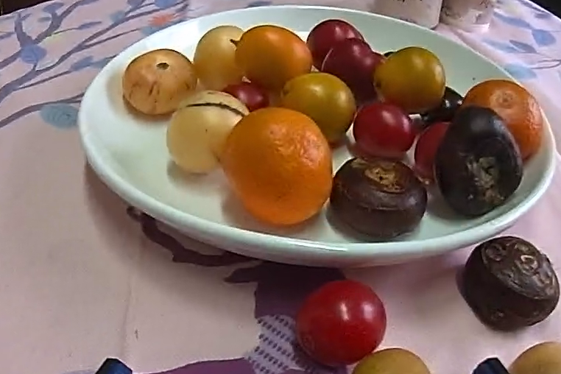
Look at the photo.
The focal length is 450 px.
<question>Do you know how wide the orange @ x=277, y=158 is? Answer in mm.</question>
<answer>40 mm</answer>
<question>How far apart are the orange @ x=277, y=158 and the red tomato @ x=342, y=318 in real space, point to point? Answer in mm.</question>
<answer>63 mm</answer>
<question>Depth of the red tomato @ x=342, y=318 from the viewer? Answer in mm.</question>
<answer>143 mm</answer>
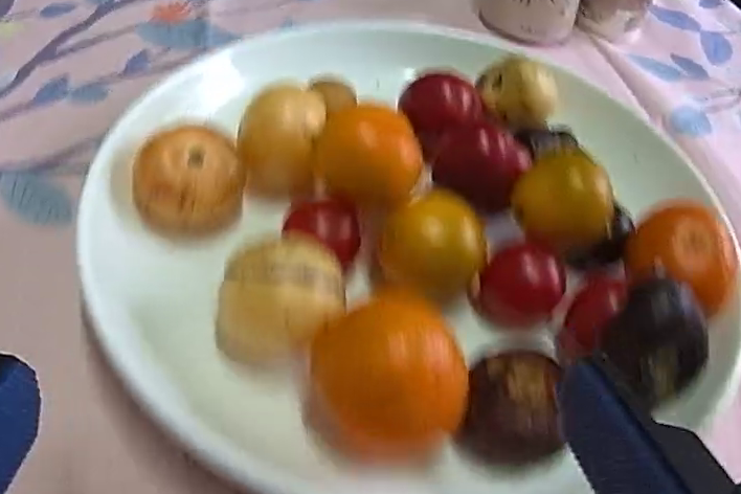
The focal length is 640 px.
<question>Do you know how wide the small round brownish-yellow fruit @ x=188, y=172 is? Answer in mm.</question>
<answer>42 mm</answer>
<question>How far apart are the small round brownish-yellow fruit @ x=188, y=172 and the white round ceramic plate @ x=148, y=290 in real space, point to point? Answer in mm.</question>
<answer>46 mm</answer>
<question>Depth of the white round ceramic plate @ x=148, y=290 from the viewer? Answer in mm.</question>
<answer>218 mm</answer>
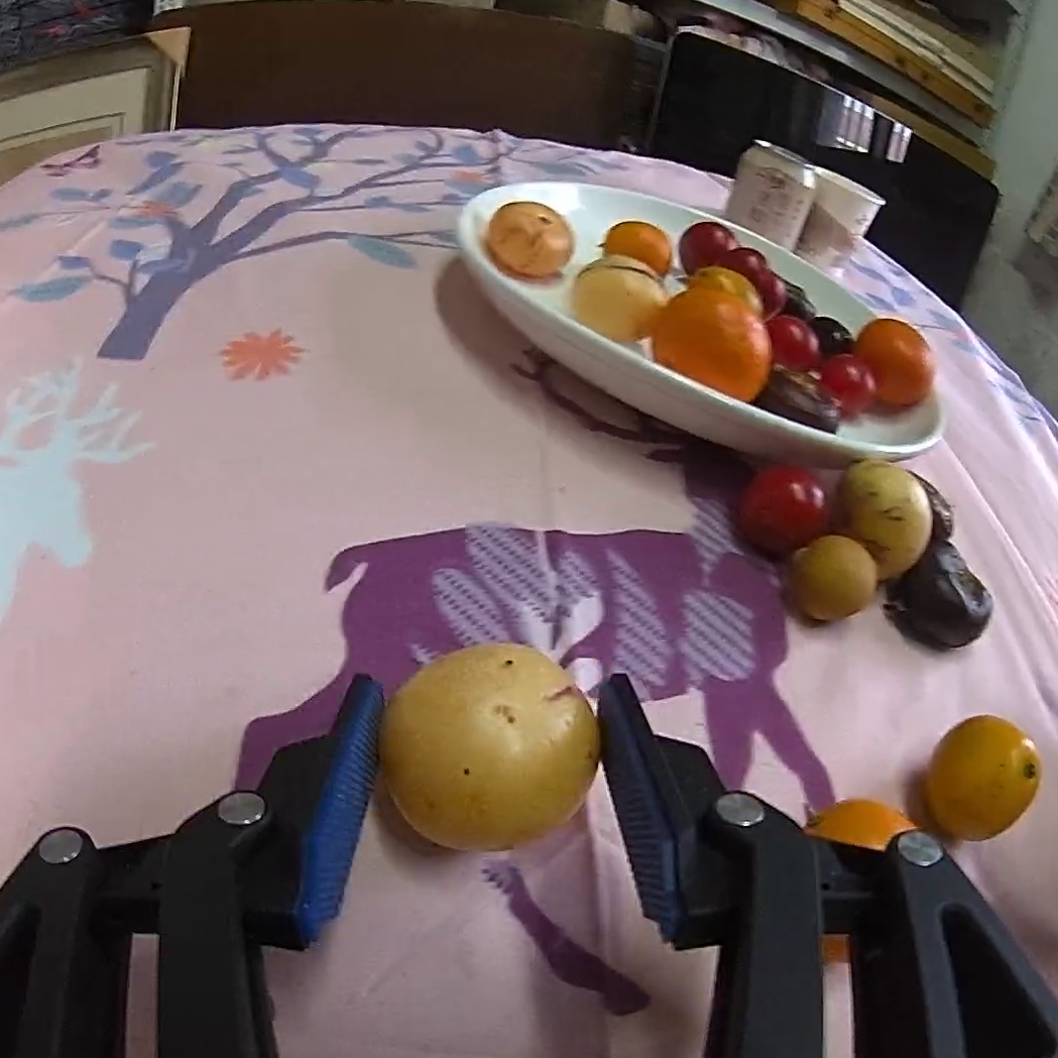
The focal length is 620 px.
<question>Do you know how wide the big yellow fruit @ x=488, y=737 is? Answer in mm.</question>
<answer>40 mm</answer>
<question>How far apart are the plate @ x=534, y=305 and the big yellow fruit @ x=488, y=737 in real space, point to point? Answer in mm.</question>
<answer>152 mm</answer>
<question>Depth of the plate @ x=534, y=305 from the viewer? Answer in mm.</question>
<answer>202 mm</answer>
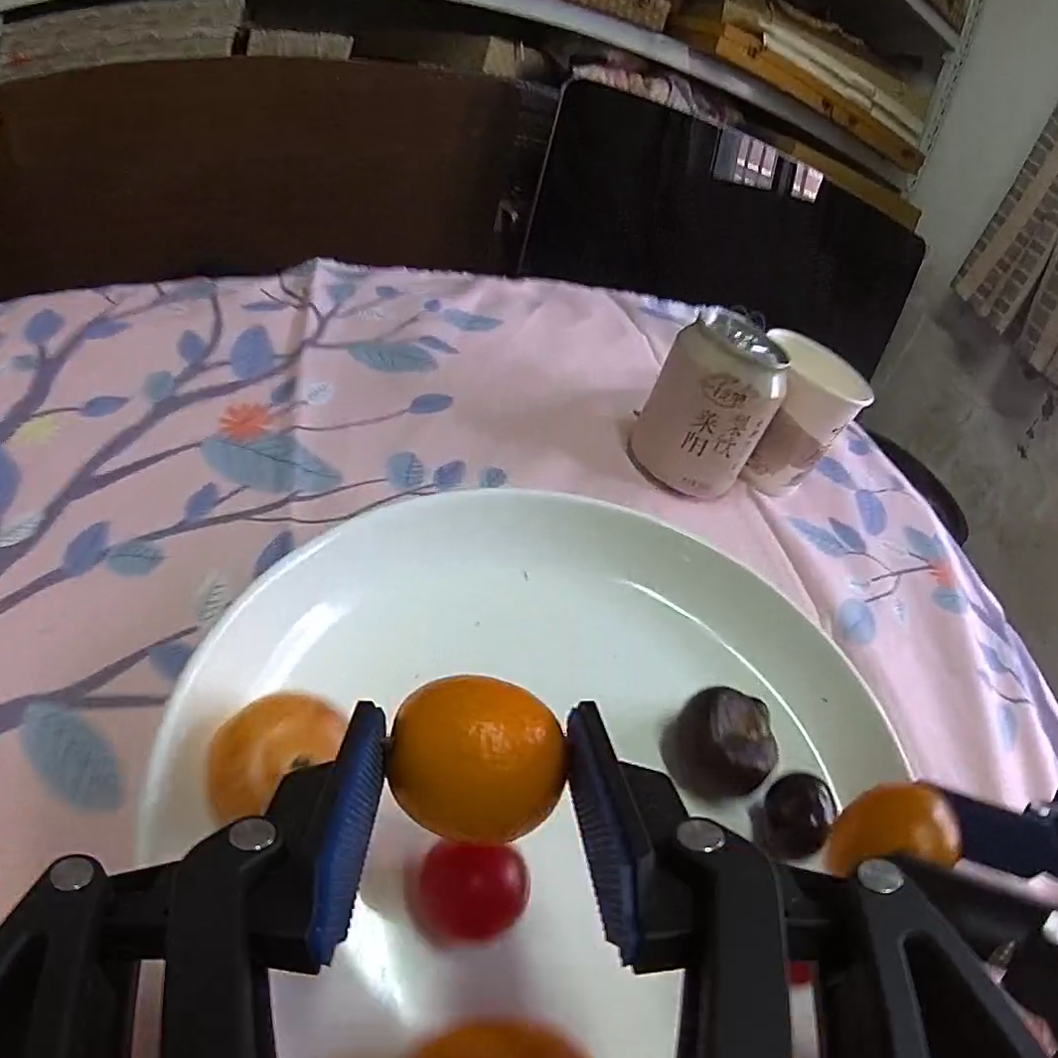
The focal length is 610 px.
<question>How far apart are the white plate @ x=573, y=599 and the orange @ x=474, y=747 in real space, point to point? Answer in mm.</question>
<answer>132 mm</answer>
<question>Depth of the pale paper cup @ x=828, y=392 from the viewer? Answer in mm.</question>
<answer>282 mm</answer>
